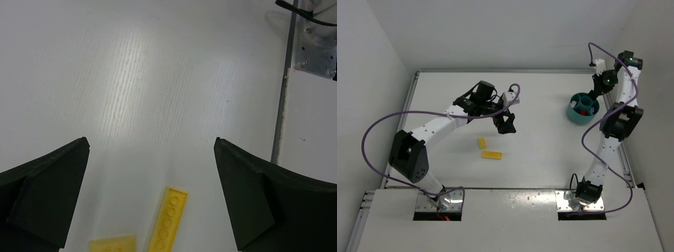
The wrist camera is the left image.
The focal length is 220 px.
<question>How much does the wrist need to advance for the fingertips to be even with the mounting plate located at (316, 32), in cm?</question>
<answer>28.2 cm</answer>
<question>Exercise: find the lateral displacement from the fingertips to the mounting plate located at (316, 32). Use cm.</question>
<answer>Right by 28.7 cm</answer>
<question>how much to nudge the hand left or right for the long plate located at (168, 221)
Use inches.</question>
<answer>Right by 0.7 in</answer>
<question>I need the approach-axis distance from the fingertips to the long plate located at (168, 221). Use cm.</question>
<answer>0.6 cm</answer>
